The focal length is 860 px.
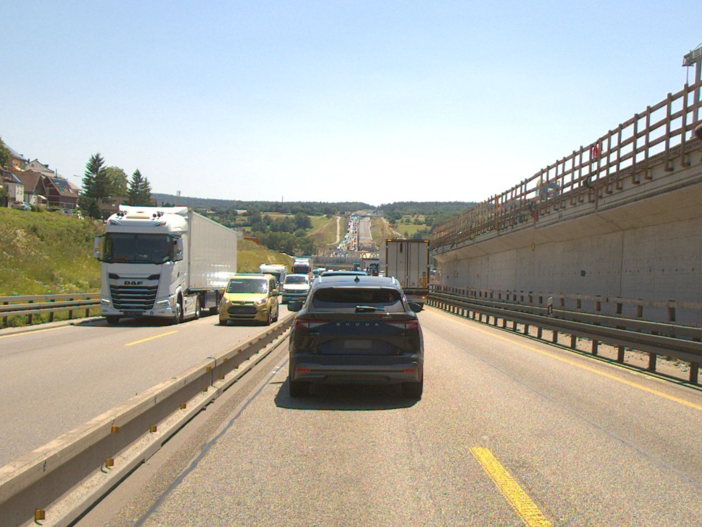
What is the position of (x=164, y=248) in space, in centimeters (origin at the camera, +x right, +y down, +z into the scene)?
(-662, -52, 3080)

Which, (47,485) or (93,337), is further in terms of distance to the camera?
(93,337)

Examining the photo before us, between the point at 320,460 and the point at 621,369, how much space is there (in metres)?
10.2

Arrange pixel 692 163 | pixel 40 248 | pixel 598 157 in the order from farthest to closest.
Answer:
pixel 40 248
pixel 598 157
pixel 692 163

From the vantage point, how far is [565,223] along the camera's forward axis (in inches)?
1364

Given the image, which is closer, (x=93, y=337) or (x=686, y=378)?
(x=686, y=378)

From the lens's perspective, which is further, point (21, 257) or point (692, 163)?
point (21, 257)

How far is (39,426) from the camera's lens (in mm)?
9044

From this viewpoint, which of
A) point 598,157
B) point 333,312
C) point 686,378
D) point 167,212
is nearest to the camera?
point 333,312

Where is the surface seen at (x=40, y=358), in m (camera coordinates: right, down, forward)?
(-5.98, 1.75, 16.76)

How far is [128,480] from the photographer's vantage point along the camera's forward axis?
6.63 m

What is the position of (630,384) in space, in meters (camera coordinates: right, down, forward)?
(4.43, 1.83, 13.51)

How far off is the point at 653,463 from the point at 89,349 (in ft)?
47.0

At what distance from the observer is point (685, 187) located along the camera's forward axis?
2175cm

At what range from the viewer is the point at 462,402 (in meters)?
11.1

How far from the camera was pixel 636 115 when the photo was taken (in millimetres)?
25347

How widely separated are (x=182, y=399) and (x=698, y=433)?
18.1 feet

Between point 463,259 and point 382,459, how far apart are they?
6691cm

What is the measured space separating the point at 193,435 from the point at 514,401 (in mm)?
4647

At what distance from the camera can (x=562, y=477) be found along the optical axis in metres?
6.95

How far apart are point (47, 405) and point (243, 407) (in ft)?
7.72

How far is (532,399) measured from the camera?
11.7m

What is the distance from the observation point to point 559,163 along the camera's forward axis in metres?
35.2
